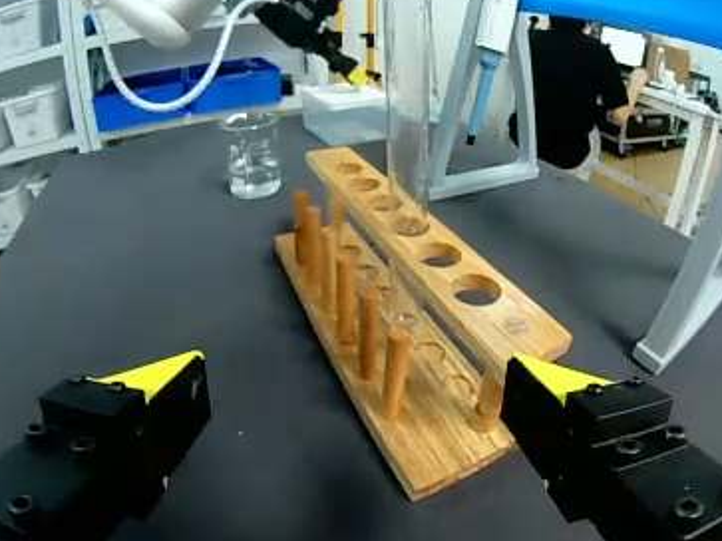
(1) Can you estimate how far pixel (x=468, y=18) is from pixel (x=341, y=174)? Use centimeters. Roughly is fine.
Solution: About 22 cm.
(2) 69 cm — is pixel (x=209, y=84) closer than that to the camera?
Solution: Nope
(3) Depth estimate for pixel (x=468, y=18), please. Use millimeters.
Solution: I'd say 347 mm.
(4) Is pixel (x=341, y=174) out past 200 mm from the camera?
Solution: Yep
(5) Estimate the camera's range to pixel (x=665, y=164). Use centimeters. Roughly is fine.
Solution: Roughly 267 cm from the viewpoint.
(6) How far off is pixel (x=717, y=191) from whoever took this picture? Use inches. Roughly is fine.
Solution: Somewhere near 7 in.
